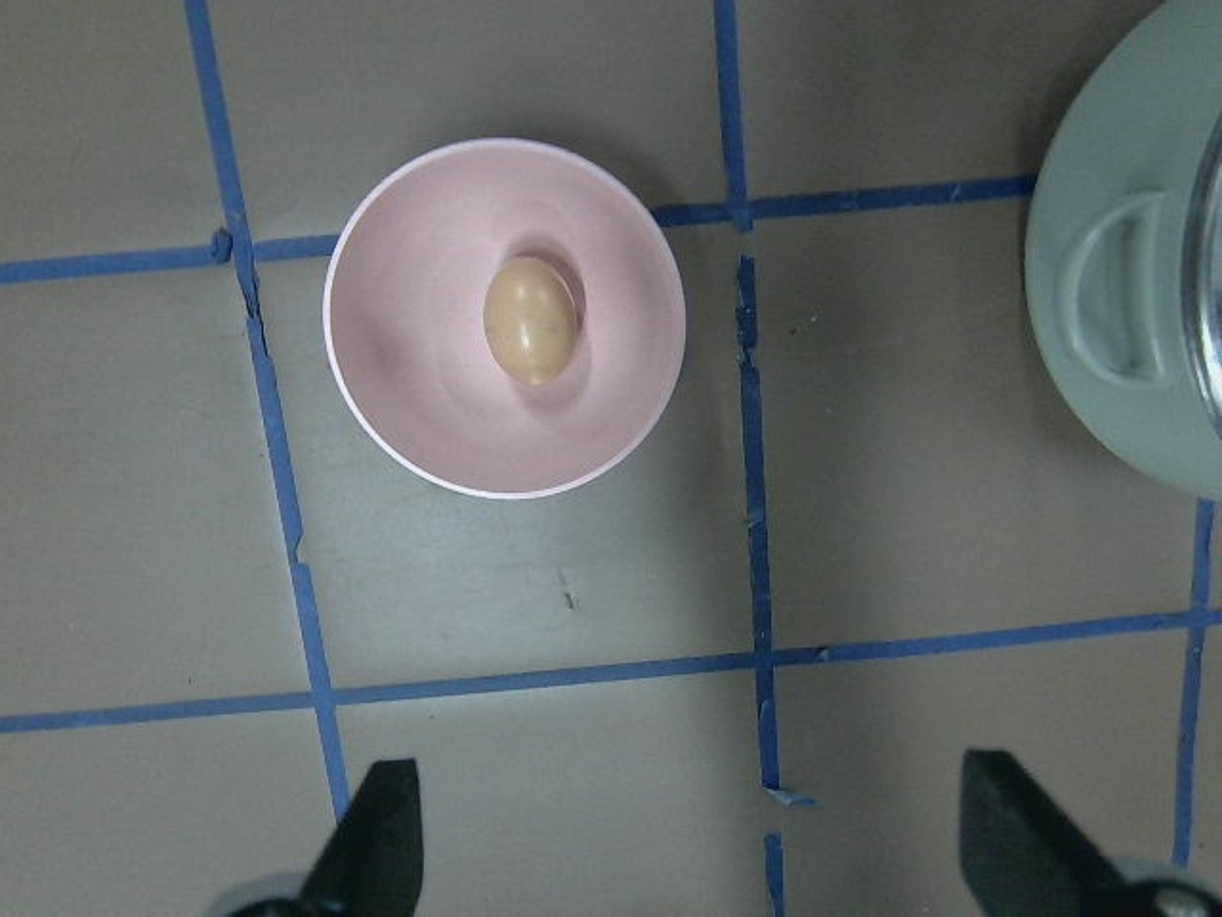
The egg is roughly 4 cm across.
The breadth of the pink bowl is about 15 cm.
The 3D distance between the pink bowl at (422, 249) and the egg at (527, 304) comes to 6 cm.
